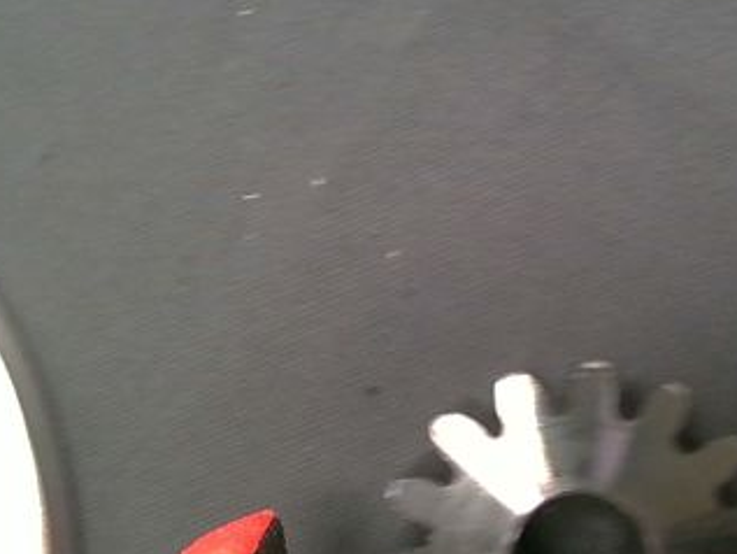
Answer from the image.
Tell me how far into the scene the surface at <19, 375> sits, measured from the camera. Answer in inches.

4.9 inches

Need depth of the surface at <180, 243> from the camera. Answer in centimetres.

12.5 centimetres

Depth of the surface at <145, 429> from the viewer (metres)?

0.124 metres

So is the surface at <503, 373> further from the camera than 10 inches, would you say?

No

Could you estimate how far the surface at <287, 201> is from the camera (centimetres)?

12.3 centimetres

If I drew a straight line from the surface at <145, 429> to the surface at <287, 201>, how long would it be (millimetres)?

36 millimetres

